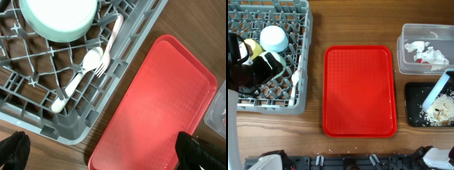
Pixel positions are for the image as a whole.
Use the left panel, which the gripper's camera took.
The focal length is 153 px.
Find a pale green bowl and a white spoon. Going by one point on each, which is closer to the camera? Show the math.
Pale green bowl: at (58, 14), depth ≈ 20.5 cm
White spoon: at (77, 77), depth ≈ 31.1 cm
Compare the depths: 20.5 < 31.1
Answer: pale green bowl
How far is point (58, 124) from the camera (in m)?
0.280
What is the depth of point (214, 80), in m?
0.470
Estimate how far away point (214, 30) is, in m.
0.454
